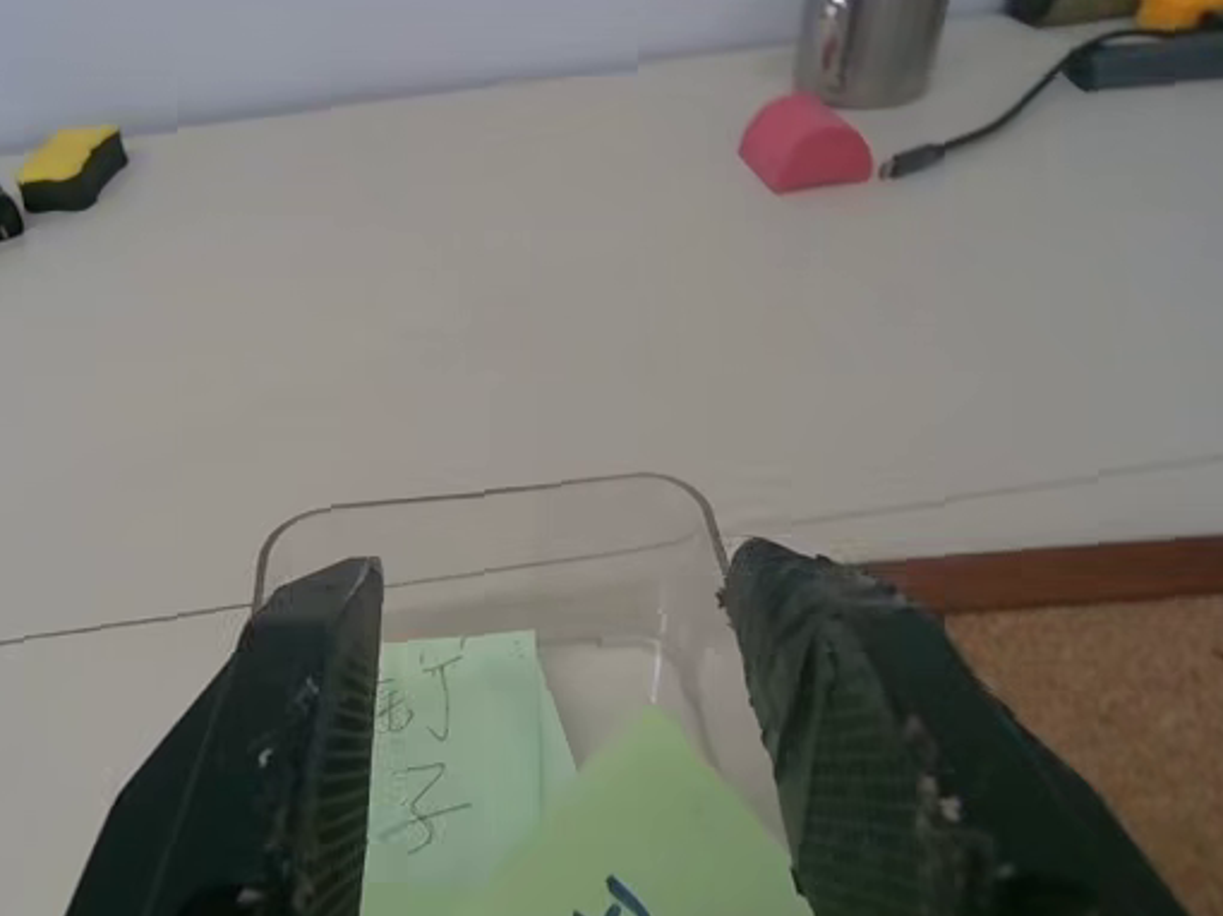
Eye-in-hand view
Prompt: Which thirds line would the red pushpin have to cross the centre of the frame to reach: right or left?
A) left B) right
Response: A)

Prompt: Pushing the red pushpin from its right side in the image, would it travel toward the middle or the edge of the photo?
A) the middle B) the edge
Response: A)

